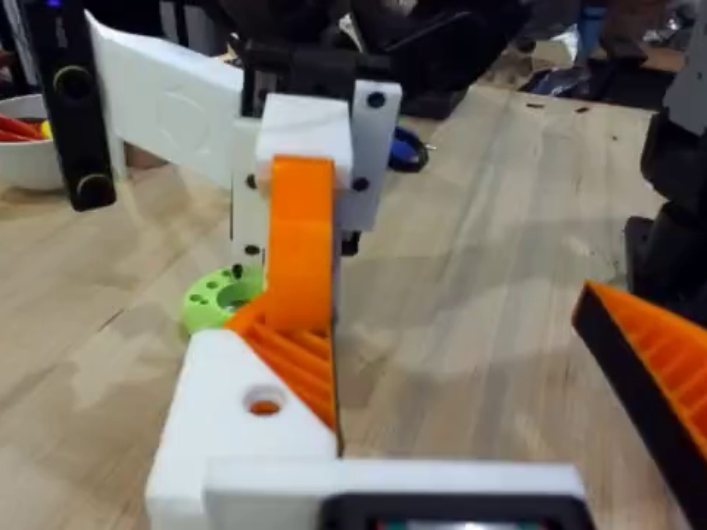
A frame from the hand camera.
The image puts the white bowl at x=12, y=147 at a depth of 50.5 cm.
Seen from the camera, point x=161, y=122 lies at a depth of 26.9 cm.
The camera sees point x=560, y=362 at a depth of 40.1 cm.
